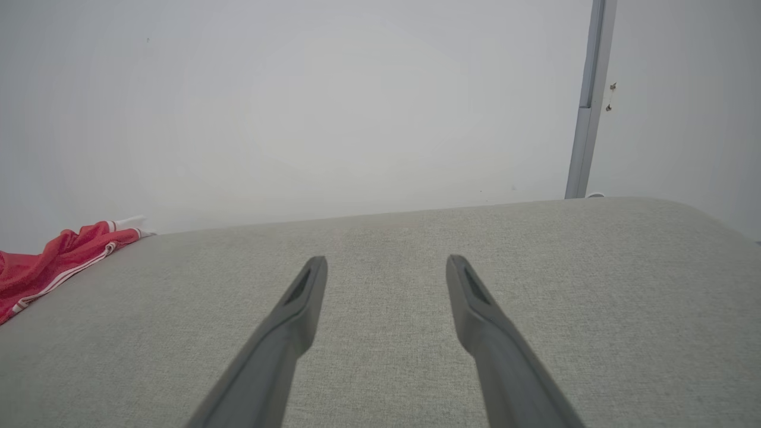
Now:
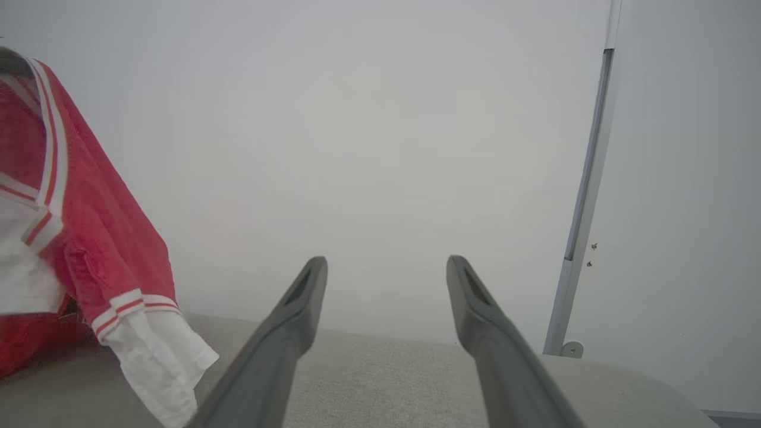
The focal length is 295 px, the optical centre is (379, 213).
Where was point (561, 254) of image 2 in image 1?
[576, 104]
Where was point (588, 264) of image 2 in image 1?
[608, 108]
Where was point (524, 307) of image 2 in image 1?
[542, 164]
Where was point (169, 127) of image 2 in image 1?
[155, 49]
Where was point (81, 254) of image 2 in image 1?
moved
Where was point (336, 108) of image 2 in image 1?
out of view
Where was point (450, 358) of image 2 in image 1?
[471, 211]
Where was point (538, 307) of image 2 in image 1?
[556, 162]
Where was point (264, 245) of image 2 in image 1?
[280, 151]
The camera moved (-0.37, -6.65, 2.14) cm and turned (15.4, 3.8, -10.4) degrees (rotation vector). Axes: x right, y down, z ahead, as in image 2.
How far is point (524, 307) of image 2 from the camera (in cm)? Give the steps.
Match in image 1: (542, 164)
Lens distortion: small
Corrected for the turn = (542, 164) rotated by (-15.4, -3.8, 10.4) degrees = (517, 271)
Disparity in y = 271 - 307 = -36 px
Pixels from centre = 271 - 213 = 58 px
Depth = (focal length × move down - pixels from centre × move ahead) / disparity = (295 × (-6.65) - 58 × 2.14) / (-36) = (-1961.75 - 124.12) / (-36) = -2085.87 / (-36) = 57.9 cm
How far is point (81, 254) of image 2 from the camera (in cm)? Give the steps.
Match in image 1: it moved, so can't triangulate
Depth by eye ≈ 23.2 cm
